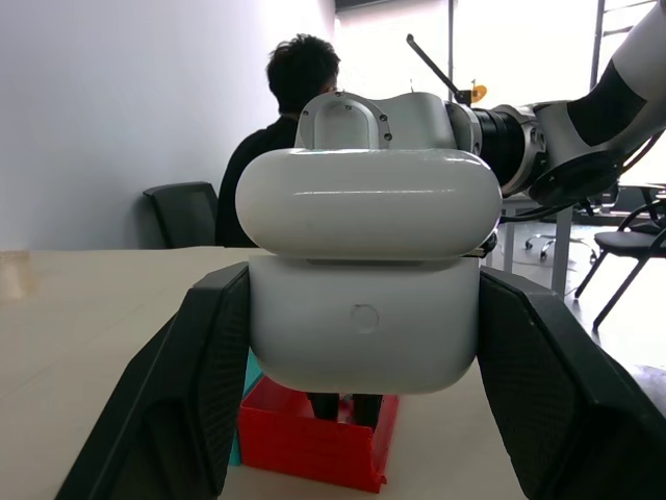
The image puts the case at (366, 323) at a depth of 8.6 cm.
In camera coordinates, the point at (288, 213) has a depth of 8.2 cm.
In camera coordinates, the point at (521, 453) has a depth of 7.2 cm.
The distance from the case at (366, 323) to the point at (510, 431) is 3.3 cm.
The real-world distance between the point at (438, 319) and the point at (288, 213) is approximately 3.7 cm.
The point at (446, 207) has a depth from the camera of 7.9 cm.
